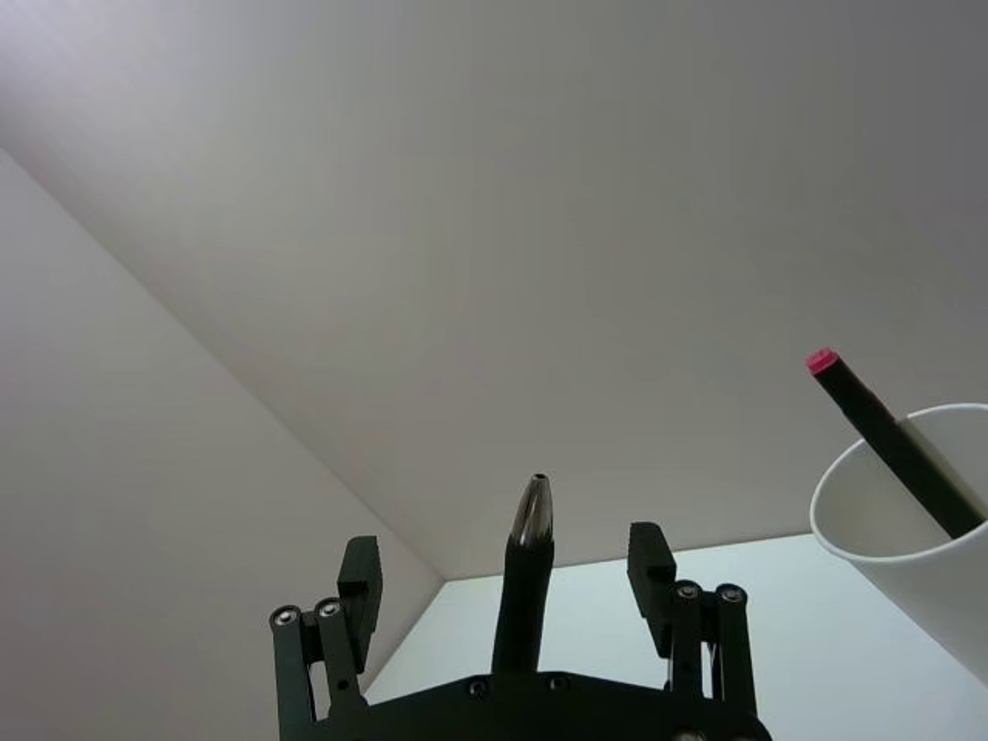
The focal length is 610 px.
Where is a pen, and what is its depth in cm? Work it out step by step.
Pixel: (525, 576)
Opposite edges: (504, 572), (550, 578)
Apparent size = √((550 - 504)² + (578 - 572)²) = 46 px
Real size ≈ 1.2 cm
Distance = focal length × real size / apparent size = 610 × 1.2 / 46 = 15.9 cm
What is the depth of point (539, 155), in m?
0.361
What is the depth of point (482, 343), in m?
0.509
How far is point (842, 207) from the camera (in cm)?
28.9
